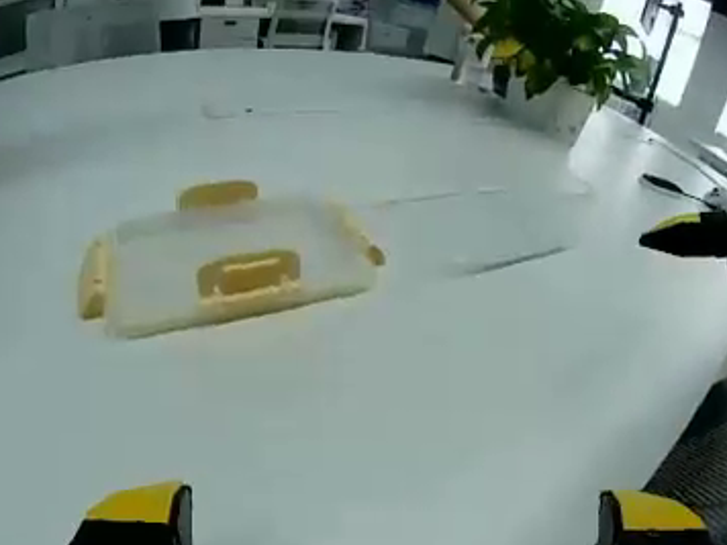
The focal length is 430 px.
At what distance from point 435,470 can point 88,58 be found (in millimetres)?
1429

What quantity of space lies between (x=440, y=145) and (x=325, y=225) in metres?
0.297

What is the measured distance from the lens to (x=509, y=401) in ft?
0.740

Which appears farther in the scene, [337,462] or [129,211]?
[129,211]

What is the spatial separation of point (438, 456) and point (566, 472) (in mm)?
72

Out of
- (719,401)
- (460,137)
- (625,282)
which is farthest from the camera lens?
(460,137)

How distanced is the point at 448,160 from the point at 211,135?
0.936ft

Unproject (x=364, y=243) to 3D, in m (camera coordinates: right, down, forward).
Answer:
(0.001, -0.020, 0.299)

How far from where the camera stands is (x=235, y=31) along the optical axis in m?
2.613

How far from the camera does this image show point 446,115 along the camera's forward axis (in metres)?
0.712

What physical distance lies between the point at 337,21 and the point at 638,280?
315.6 cm

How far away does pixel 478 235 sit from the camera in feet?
1.219

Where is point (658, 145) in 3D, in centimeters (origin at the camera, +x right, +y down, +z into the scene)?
(101.9, -46.2, 121.3)

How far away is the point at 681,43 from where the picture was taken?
3.973 m

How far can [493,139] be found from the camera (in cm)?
64.0

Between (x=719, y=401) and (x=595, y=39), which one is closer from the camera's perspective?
(x=719, y=401)

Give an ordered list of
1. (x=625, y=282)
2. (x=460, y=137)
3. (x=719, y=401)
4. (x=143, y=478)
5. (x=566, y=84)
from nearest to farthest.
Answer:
1. (x=143, y=478)
2. (x=719, y=401)
3. (x=625, y=282)
4. (x=460, y=137)
5. (x=566, y=84)

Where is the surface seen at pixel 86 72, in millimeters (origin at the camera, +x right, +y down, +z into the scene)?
(-597, -428, 712)

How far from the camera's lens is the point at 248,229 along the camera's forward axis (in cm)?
30.9

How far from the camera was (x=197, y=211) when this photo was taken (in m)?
0.298

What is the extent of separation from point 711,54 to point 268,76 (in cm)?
597.0

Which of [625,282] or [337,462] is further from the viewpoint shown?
[625,282]

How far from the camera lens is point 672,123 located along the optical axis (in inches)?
171.67
